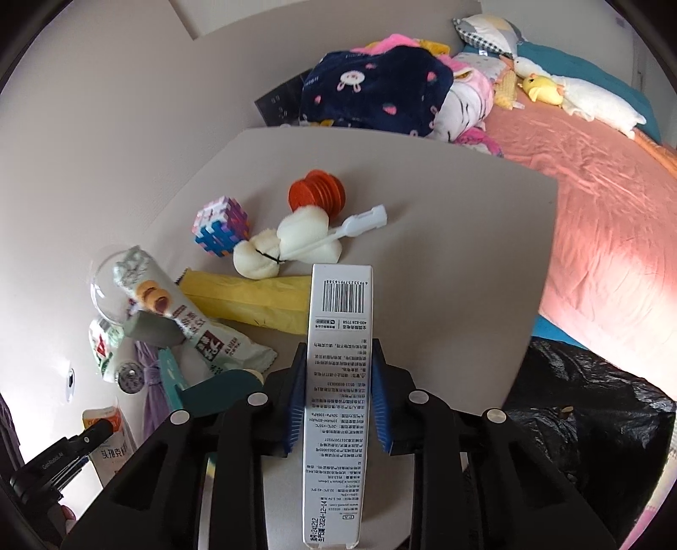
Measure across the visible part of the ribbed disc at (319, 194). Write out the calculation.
Physical size ≈ 4.4 cm
Opposite edges: (290, 186), (345, 202)
Apparent size = √((345 - 290)² + (202 - 186)²) = 57 px
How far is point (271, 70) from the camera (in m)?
0.37
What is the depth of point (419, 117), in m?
0.33
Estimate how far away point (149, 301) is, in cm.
13.6
